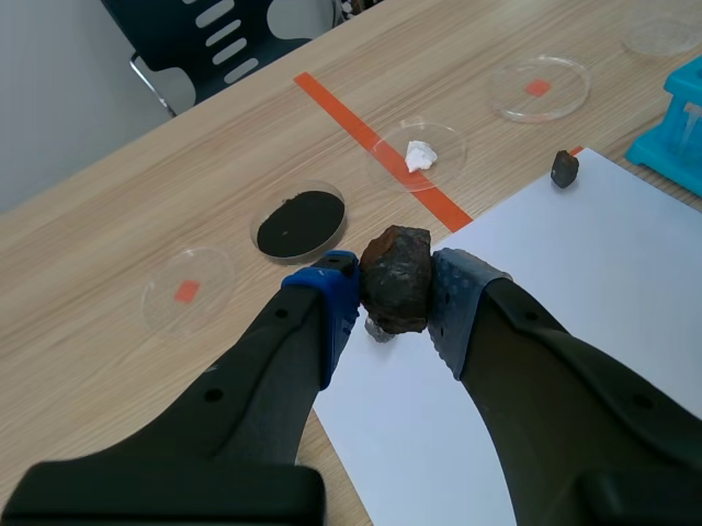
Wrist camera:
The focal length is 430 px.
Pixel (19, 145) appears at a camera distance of 90 centimetres.
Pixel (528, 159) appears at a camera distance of 36 centimetres.
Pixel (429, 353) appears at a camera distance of 28 centimetres.
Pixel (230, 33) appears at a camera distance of 105 centimetres.
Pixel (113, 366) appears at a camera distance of 34 centimetres.
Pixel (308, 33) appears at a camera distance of 121 centimetres.
